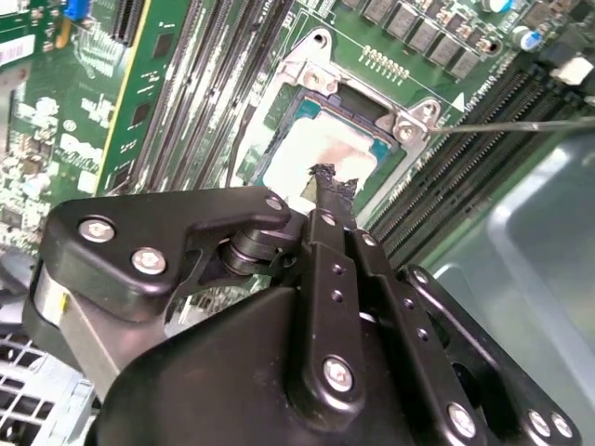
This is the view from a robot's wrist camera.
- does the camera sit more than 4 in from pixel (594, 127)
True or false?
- true
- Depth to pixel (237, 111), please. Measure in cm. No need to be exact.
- about 16 cm
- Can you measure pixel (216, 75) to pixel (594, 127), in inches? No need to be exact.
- about 6 in
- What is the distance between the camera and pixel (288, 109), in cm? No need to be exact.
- about 16 cm
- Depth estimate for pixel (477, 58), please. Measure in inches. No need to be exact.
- about 6 in
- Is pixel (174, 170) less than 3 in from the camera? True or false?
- false
